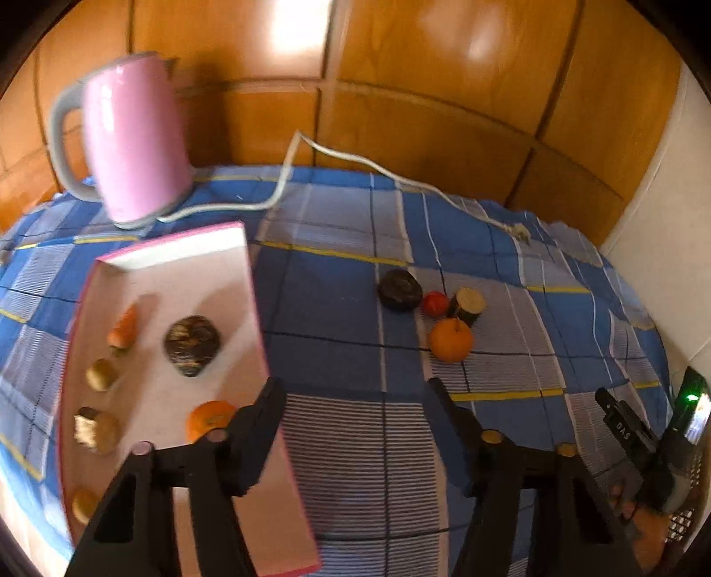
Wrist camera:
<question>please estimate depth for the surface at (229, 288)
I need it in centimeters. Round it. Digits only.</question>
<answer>23</answer>
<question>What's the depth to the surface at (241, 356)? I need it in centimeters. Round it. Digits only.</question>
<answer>19</answer>
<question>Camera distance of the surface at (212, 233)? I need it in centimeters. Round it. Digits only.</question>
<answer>24</answer>
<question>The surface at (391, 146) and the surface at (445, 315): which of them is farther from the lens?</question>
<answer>surface at (391, 146)</answer>
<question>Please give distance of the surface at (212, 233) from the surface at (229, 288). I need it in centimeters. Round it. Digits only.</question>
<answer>7</answer>
